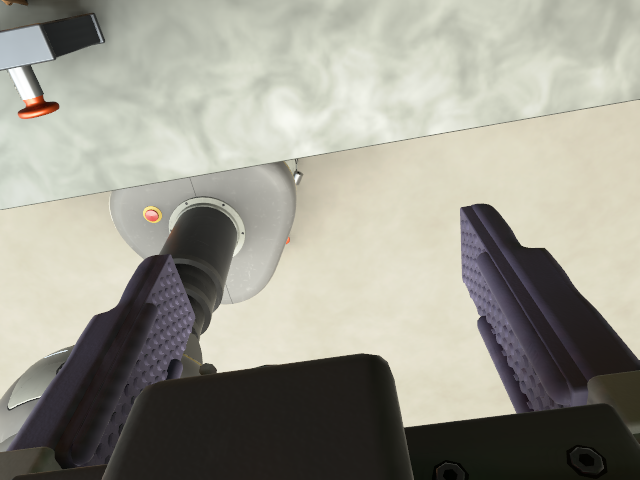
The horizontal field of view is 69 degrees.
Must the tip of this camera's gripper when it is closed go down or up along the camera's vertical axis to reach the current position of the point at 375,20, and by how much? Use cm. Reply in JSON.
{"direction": "up", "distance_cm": 22.8}

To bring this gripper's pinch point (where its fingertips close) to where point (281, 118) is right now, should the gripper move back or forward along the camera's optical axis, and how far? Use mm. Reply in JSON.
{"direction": "forward", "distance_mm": 353}

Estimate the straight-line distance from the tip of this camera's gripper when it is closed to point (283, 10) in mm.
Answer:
382

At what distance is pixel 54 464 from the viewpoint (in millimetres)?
90

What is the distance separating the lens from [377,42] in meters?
0.474

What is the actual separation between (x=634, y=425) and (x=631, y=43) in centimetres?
54.0

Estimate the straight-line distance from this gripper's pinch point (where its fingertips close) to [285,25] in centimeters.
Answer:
38.1

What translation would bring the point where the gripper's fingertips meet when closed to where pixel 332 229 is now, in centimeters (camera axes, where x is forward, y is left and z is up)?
(136.0, -4.1, 4.3)

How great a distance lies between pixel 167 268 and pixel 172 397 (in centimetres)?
10.2

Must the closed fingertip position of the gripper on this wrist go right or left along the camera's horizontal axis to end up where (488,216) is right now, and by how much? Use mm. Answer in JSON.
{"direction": "right", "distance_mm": 50}

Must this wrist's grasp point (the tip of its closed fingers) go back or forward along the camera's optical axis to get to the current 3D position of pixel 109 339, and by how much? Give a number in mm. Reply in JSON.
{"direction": "back", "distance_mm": 40}

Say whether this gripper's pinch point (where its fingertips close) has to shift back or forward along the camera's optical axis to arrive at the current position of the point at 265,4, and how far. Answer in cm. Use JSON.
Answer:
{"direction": "forward", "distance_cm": 29.7}

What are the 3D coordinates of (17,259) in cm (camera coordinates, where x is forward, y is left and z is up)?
(155.4, 101.1, -6.5)

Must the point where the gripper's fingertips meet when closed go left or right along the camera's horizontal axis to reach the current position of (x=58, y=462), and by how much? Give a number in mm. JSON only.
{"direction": "left", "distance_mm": 51}

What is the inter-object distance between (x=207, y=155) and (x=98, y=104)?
12.4cm

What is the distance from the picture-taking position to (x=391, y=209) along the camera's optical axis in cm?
148.5

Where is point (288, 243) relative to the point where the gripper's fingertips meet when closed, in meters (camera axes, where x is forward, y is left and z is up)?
(1.383, 0.104, -0.003)

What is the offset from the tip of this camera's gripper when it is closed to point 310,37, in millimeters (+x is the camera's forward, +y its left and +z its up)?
(313, 9, 214)

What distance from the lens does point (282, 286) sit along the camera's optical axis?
5.342ft

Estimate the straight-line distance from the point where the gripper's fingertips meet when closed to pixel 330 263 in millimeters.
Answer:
1428
